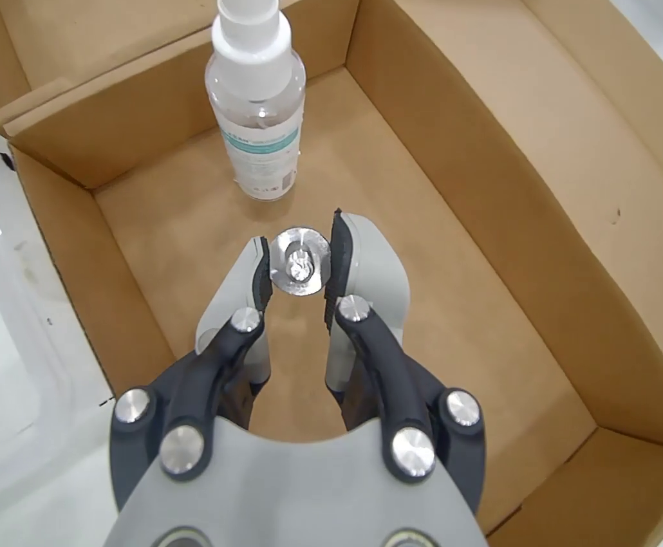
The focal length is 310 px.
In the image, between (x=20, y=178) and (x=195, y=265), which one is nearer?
(x=20, y=178)

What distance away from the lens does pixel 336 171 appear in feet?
0.682

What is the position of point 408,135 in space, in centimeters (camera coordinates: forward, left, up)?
(20.8, -5.3, 9.7)

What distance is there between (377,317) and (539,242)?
0.453 feet

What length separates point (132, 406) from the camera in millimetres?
69

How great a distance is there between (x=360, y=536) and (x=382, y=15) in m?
0.228

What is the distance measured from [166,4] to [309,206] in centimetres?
20.4

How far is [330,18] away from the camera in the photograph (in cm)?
16.7

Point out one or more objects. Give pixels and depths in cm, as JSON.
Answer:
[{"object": "upright spray bottle", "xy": [254, 97], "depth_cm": 10.3}]

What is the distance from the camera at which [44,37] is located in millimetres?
188

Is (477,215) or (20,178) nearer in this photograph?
(20,178)

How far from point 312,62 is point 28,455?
0.991 feet

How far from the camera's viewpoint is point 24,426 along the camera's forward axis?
168 mm

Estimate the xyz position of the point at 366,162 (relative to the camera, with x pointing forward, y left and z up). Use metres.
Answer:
(0.212, -0.023, 0.078)

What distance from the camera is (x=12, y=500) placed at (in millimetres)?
160

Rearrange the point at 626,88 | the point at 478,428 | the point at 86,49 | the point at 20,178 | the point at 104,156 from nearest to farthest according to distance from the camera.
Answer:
1. the point at 478,428
2. the point at 20,178
3. the point at 104,156
4. the point at 86,49
5. the point at 626,88

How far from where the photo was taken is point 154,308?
0.590 ft

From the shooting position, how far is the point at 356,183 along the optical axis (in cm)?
20.9
